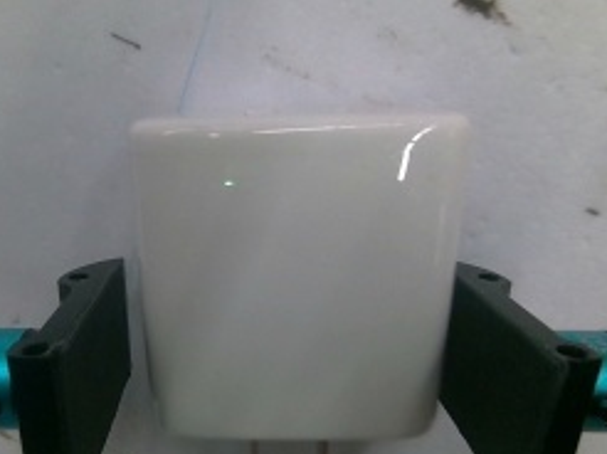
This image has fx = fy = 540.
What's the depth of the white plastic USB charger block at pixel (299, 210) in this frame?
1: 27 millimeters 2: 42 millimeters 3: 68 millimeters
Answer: 3
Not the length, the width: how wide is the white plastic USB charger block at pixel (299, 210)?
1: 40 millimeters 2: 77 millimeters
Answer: 1
